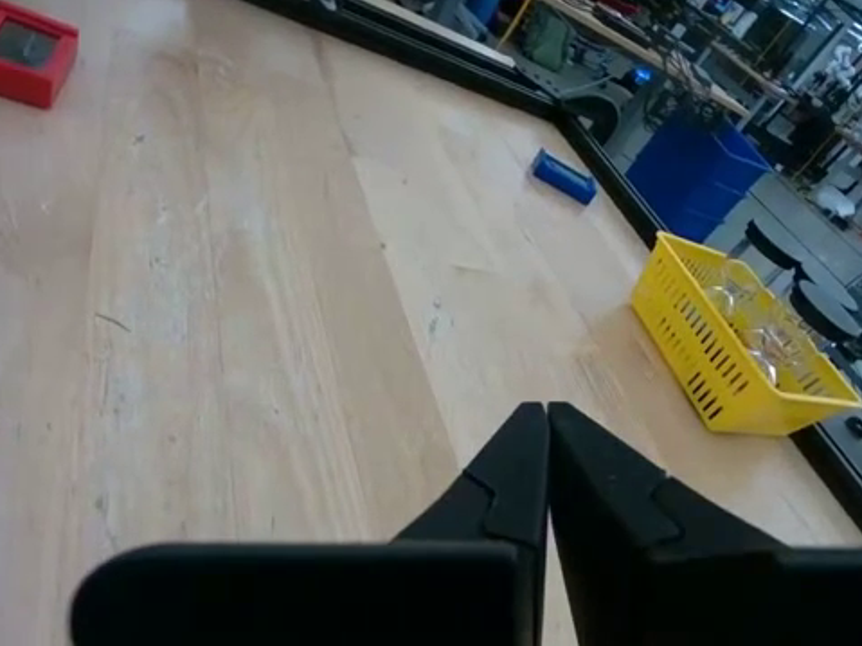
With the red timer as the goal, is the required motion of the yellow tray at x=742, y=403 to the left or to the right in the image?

left

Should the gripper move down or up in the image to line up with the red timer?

up

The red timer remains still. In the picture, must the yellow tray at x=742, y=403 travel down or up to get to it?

up

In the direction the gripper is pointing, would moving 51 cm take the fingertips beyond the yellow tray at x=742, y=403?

Yep

